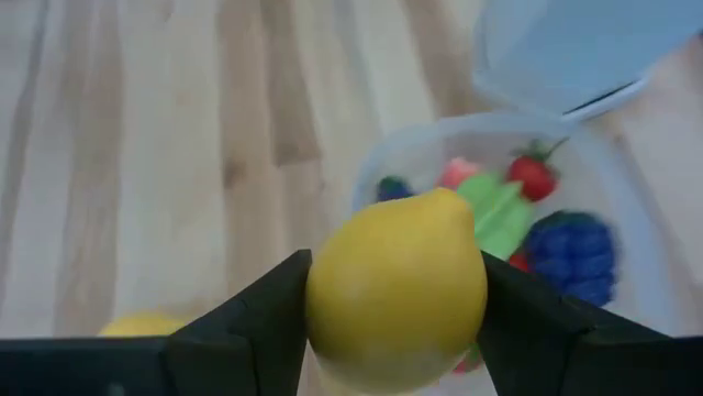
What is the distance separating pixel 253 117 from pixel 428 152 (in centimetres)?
15.2

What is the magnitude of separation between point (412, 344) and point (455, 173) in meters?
0.177

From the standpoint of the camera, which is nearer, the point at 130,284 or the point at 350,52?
the point at 130,284

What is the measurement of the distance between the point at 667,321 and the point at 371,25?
1.014ft

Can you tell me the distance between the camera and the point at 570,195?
23.2cm

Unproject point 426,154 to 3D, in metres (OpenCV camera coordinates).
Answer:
(0.051, -0.031, 0.246)

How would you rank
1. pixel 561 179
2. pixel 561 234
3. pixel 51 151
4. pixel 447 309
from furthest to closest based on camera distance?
pixel 51 151 > pixel 561 179 > pixel 561 234 > pixel 447 309

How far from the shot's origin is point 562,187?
231 millimetres

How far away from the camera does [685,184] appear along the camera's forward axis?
247mm

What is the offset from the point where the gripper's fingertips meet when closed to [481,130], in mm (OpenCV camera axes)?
(72, -63, 120)

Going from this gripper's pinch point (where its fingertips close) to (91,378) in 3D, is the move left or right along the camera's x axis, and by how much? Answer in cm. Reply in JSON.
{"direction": "left", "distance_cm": 3.7}

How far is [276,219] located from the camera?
0.887 feet

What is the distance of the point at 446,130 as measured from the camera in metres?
0.230

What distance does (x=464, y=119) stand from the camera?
0.761 ft

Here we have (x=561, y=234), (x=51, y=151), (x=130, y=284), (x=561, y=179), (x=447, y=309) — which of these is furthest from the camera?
(x=51, y=151)

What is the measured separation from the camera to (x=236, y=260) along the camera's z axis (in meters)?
0.263

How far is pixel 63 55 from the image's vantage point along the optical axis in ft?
1.136

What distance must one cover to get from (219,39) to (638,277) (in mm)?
368

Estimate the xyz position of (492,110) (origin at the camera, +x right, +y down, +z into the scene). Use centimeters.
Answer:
(11.0, -7.0, 28.0)

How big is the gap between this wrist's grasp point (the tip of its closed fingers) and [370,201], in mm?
133

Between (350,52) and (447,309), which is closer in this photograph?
(447,309)

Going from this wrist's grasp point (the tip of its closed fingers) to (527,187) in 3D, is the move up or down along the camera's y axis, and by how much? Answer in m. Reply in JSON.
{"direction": "up", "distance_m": 0.027}

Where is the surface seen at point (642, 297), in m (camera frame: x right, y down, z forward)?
(0.156, 0.052, 0.190)

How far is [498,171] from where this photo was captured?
0.242 meters

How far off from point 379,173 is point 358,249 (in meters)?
0.168

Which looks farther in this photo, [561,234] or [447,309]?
[561,234]
